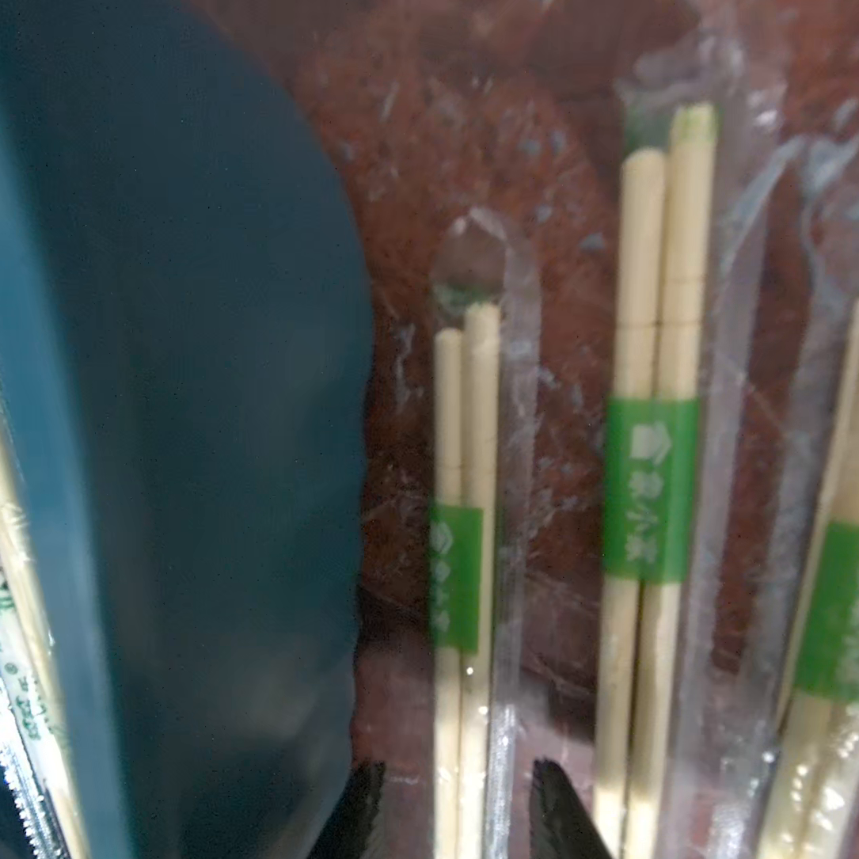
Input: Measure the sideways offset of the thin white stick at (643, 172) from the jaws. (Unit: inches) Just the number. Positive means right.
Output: +0.9
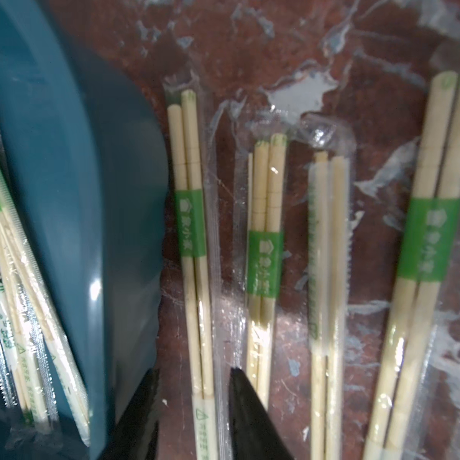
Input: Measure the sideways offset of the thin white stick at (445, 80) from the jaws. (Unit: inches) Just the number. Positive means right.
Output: +2.9
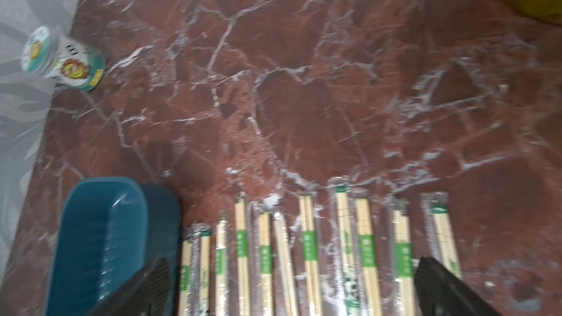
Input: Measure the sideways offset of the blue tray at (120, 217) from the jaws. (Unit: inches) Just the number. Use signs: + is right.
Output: -10.3
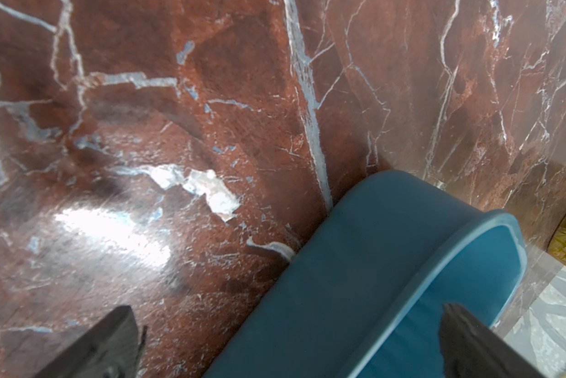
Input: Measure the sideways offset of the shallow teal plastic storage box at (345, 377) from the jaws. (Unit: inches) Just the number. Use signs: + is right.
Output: +0.9
